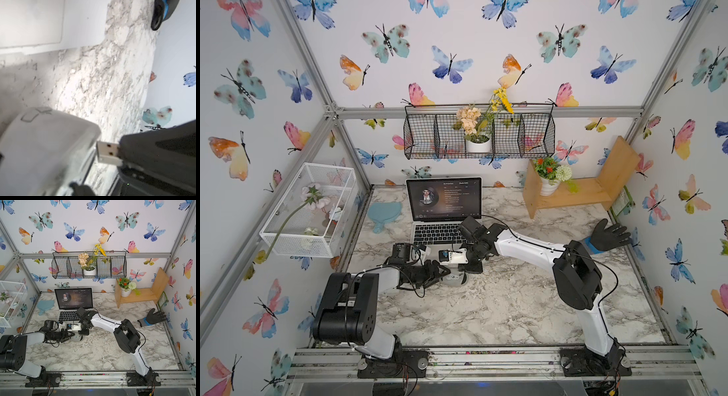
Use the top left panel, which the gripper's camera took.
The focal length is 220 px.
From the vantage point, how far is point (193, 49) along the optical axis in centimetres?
79.4

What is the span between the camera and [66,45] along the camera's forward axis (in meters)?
0.151

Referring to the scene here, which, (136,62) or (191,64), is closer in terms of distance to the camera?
(136,62)

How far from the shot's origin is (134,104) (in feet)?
1.938

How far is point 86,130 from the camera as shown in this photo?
11.4 centimetres

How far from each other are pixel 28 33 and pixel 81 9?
6.4 cm

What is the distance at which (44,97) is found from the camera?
0.518 ft

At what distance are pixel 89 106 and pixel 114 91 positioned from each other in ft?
0.361

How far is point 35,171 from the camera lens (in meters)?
0.086

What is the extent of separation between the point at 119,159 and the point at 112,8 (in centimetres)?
19.7

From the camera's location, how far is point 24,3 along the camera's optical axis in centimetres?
10.0

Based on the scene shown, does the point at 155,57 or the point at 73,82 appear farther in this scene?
the point at 155,57

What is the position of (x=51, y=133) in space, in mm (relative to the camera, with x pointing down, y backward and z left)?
(15, -102, 21)

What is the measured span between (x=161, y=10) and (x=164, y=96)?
339 millimetres

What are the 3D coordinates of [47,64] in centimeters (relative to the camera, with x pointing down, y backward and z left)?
(-2.1, -15.1, 3.4)

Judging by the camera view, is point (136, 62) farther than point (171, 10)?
No

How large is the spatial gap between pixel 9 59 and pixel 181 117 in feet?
2.577

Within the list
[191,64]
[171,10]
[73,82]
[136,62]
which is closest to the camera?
[73,82]

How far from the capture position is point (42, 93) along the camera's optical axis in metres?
0.155

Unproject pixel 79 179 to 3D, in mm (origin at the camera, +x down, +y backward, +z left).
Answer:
(40, -128, 11)

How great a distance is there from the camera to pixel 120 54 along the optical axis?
0.349m

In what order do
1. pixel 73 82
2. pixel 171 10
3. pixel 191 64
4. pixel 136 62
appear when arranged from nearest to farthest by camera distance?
pixel 73 82, pixel 136 62, pixel 171 10, pixel 191 64
